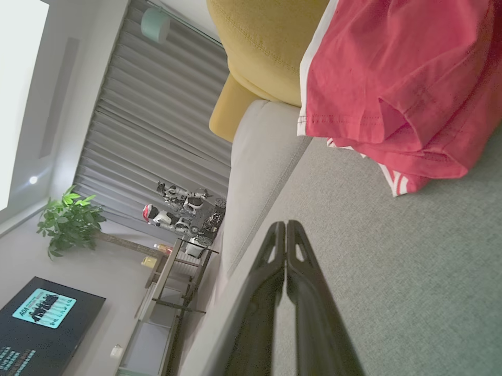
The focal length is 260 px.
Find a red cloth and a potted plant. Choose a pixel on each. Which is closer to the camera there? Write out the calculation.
Red cloth: at (444, 71), depth ≈ 13.5 cm
Potted plant: at (70, 220), depth ≈ 295.6 cm
Depths: 13.5 < 295.6
Closer: red cloth
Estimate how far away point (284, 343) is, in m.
0.246
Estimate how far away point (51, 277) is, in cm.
261.1
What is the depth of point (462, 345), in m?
0.128
